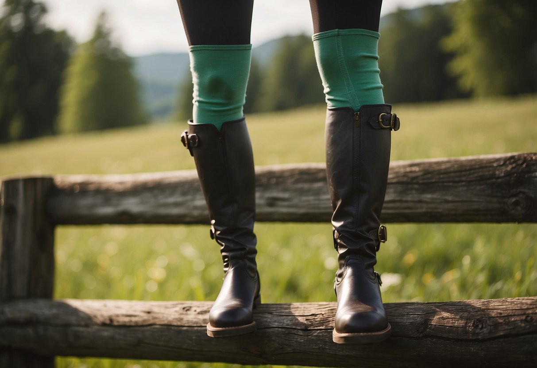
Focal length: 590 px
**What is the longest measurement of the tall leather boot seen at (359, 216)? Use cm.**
~41.1 cm

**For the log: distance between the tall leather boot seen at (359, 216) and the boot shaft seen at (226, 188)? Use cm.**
~25.8 cm

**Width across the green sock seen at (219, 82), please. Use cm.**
~9.8 cm

